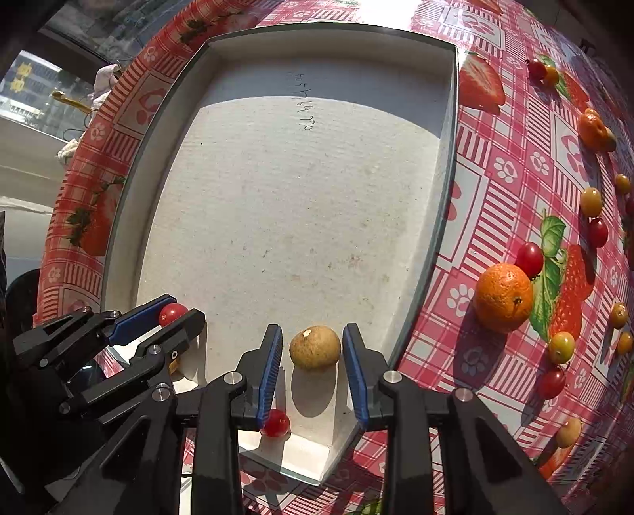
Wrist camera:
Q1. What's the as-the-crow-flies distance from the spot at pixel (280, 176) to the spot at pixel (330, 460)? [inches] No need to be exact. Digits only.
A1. 7

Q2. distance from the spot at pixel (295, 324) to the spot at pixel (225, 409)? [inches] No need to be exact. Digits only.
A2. 3

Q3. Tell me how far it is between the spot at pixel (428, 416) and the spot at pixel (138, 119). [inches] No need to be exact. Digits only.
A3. 12

